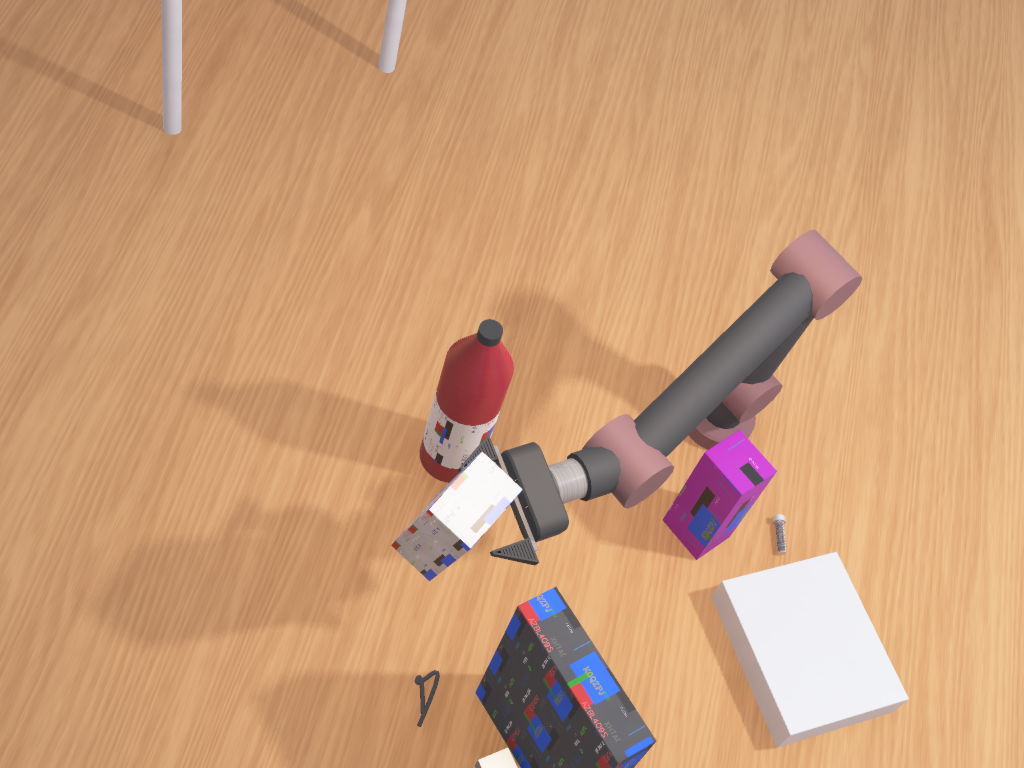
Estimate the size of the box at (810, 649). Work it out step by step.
Real size ≈ 22.6 cm
Endpoints: (775, 568), (844, 726)
Size in pixels = √((844 − 775)² + (726 − 568)²) = 172 px
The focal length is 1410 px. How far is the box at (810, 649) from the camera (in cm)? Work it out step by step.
Depth = focal length × real size ÷ size in pixels = 1410 × 22.6 ÷ 172 = 185.3 cm
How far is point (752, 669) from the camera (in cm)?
185.1
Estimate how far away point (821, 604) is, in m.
1.90
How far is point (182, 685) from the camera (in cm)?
171.9
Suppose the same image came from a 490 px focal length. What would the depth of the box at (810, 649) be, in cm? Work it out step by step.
Depth = focal length × real size ÷ size in pixels = 490 × 22.6 ÷ 172 = 64.4 cm
